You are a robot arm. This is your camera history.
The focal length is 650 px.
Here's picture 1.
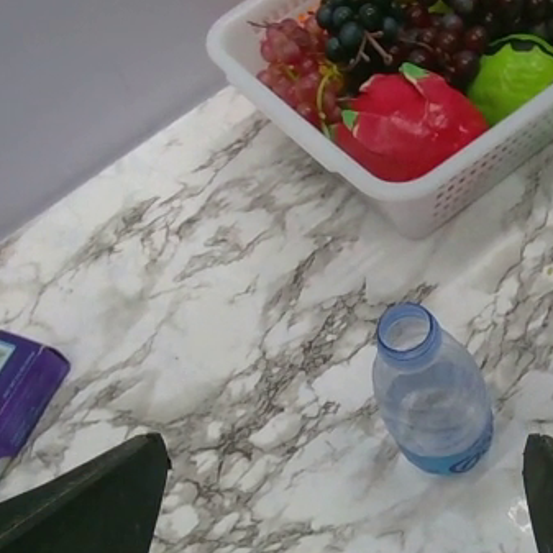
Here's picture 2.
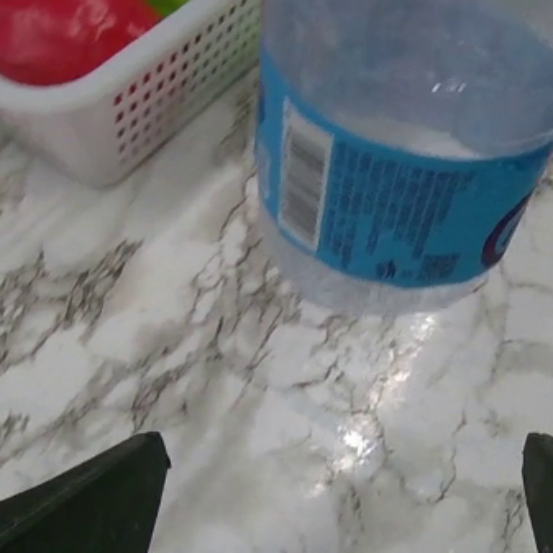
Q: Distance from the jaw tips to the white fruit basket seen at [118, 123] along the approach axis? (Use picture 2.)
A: ~24.6 cm.
